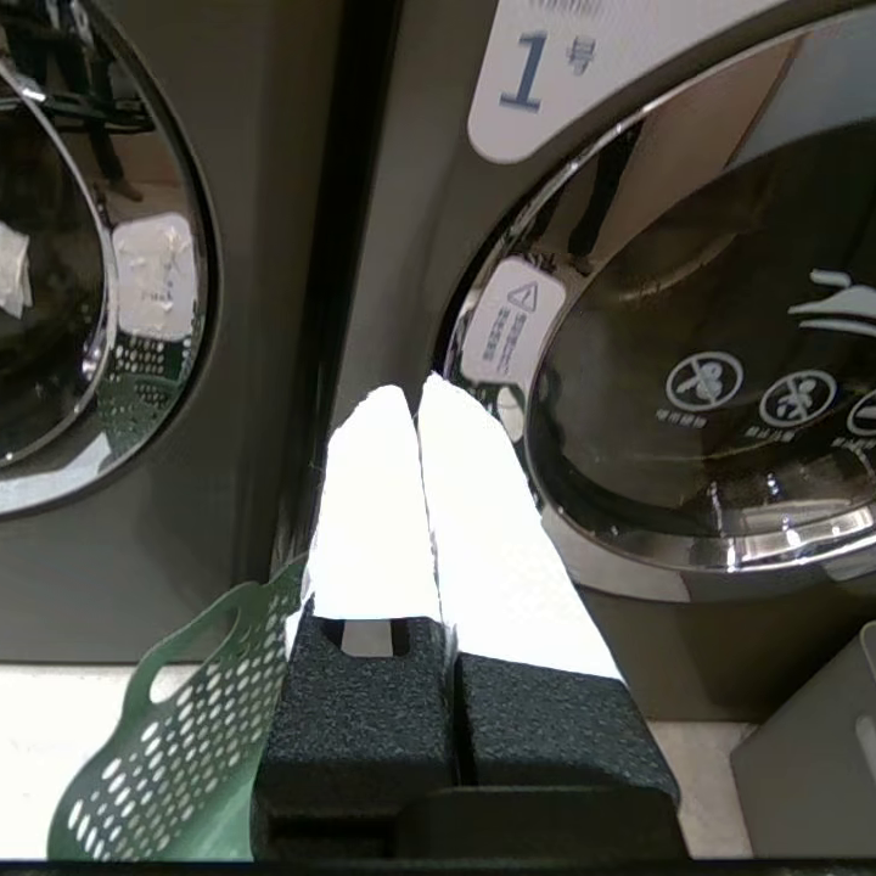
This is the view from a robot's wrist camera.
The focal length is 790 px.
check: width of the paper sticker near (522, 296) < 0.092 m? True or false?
True

